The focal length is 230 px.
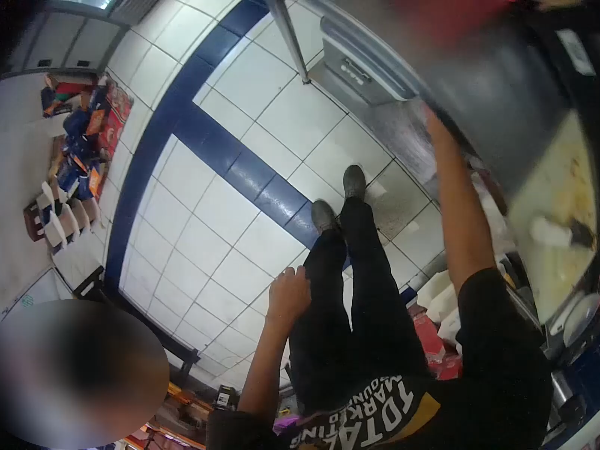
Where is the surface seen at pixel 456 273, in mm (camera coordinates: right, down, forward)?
(233, 75, 285)

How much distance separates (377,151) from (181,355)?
2367 mm

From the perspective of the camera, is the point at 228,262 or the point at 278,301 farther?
the point at 228,262

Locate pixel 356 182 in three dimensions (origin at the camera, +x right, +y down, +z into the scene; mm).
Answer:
(261, -199, 1040)

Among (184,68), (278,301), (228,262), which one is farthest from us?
(228,262)

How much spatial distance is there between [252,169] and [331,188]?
15.25 inches

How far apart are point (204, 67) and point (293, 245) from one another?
1.047 m

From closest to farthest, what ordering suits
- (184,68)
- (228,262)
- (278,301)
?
1. (278,301)
2. (184,68)
3. (228,262)

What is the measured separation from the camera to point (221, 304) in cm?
145.8

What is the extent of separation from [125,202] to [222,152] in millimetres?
822

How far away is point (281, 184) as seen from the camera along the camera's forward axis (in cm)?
107.9

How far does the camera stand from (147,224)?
1.267m

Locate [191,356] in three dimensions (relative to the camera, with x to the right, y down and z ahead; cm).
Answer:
(-106.4, 123.7, 176.9)

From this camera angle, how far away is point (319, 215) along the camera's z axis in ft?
3.630

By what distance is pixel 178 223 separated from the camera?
1.229 metres

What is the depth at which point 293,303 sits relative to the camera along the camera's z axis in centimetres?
42.4

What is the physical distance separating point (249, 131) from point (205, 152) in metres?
0.256

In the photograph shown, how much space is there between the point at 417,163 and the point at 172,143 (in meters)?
1.222

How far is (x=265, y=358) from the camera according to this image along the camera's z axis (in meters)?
0.367

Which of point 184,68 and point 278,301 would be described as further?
point 184,68

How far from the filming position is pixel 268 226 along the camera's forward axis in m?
1.169

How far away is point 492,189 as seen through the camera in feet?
0.660
